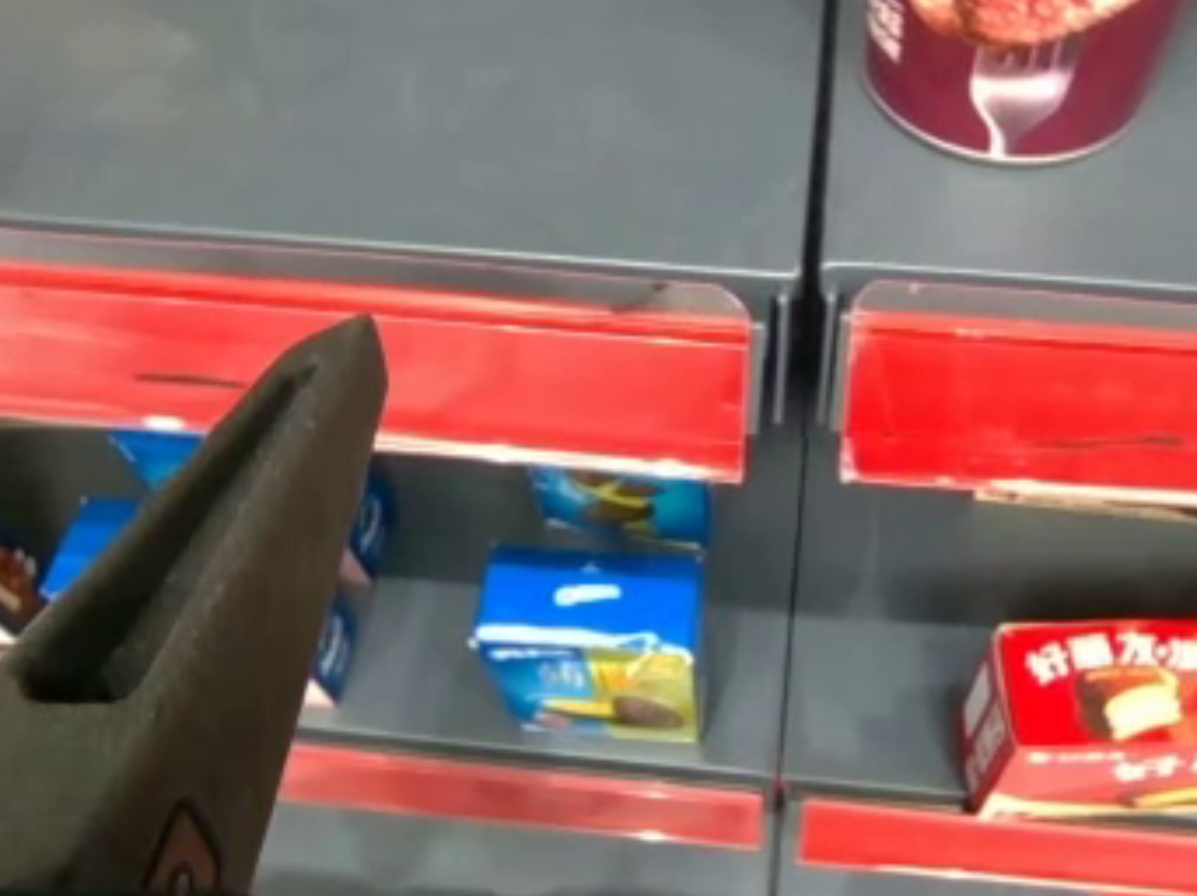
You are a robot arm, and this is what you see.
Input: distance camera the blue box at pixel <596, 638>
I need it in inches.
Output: 18.9 inches.
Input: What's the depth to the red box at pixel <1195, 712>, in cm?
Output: 47.1 centimeters.
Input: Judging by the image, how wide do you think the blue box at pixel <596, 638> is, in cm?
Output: 9.7 centimeters.
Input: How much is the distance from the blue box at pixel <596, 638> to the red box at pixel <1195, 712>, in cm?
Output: 25.1 centimeters.
